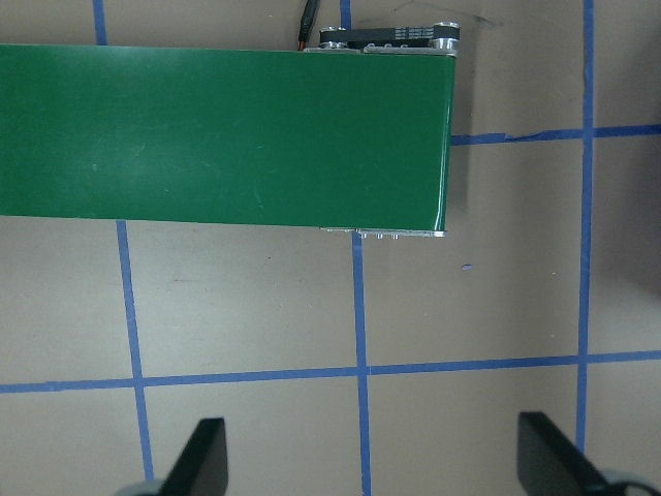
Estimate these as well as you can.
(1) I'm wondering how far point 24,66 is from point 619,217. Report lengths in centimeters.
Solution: 58.9 cm
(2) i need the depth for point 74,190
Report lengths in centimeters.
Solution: 42.4 cm
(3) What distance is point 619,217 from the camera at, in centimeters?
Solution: 49.9 cm
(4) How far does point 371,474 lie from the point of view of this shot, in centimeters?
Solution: 54.2 cm
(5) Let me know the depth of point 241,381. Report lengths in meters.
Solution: 0.526 m
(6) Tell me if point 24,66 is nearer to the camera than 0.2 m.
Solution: no
